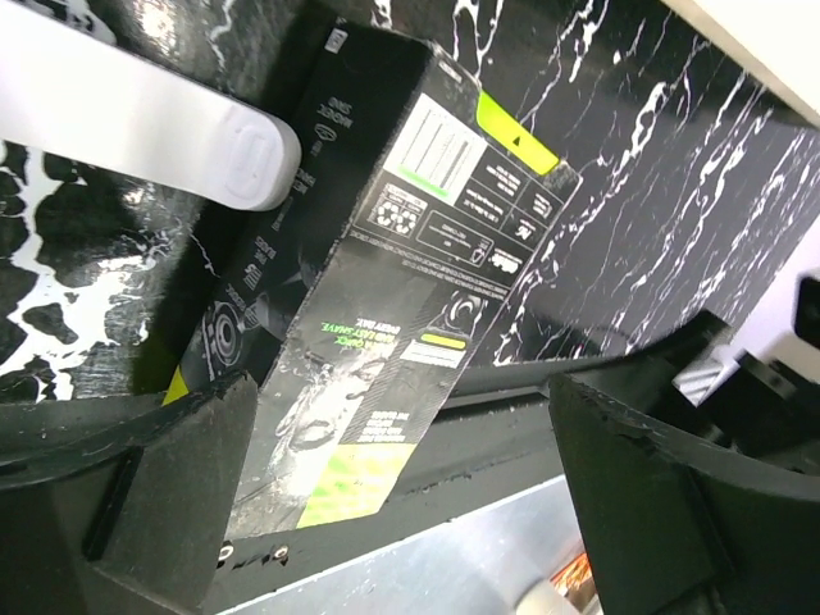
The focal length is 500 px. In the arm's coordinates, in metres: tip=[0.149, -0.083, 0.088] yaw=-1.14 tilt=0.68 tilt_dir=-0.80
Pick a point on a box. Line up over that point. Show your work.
Box: at (363, 294)
Going straight down, the gripper lands at: (354, 328)
Gap right in the image ≈ 0.004 m
Gap up in the image ≈ 0.014 m
Image right, in the arm's axes = (cos(yaw), sin(yaw)) = (cos(-1.14), sin(-1.14)) = (0.418, -0.909)
Image up, in the arm's axes = (-sin(yaw), cos(yaw)) = (0.909, 0.418)
Move = gap right × image right + gap up × image up = 0.004 × (0.418, -0.909) + 0.014 × (0.909, 0.418) = (0.014, 0.002) m
Goal = tip + move = (0.149, -0.083) + (0.014, 0.002) = (0.163, -0.081) m
Length of the move = √(0.014² + 0.002²) = 0.014 m
Lined up to begin with (within 0.02 m)? 0.014 < 0.02, so yes
